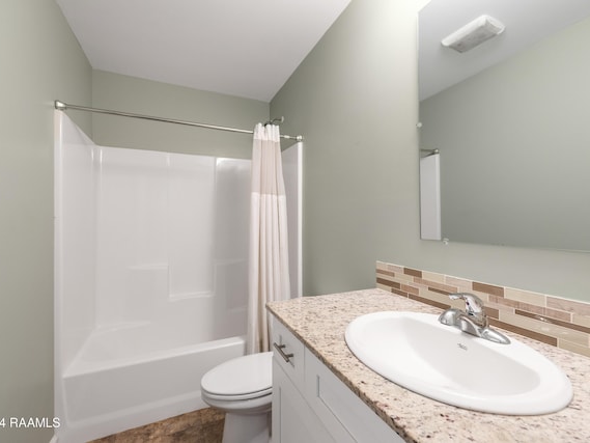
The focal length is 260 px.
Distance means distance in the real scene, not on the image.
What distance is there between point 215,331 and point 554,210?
245 centimetres

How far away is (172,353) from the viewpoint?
1.60 metres

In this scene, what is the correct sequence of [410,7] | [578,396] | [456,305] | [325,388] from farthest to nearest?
[410,7]
[456,305]
[325,388]
[578,396]

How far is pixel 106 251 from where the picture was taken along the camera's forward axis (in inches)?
83.5

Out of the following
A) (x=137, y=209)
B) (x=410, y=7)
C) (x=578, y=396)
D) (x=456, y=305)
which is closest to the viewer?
(x=578, y=396)

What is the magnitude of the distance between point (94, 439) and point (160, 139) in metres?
2.13

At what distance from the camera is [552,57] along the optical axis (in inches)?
26.5

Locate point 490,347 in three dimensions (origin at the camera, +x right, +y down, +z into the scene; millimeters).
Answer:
(493, 315, 636)

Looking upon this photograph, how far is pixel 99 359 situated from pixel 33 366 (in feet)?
2.44

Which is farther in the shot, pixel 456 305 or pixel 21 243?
pixel 21 243

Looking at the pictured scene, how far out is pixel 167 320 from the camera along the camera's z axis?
2.25m

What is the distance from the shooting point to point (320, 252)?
1.76 meters

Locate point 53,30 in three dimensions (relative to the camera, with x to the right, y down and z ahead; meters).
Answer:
(-1.30, -1.03, 1.42)

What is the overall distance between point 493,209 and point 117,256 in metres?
2.51

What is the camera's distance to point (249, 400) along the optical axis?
1169 millimetres

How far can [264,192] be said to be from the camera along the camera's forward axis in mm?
1794

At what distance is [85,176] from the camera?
187 cm

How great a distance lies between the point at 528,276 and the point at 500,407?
1.54 feet

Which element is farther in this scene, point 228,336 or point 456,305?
point 228,336

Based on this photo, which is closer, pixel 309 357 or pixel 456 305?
pixel 309 357

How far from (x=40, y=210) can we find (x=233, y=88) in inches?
69.8

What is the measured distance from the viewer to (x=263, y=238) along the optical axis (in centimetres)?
177

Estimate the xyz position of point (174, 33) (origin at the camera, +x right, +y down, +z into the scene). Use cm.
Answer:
(-78, -123, 171)
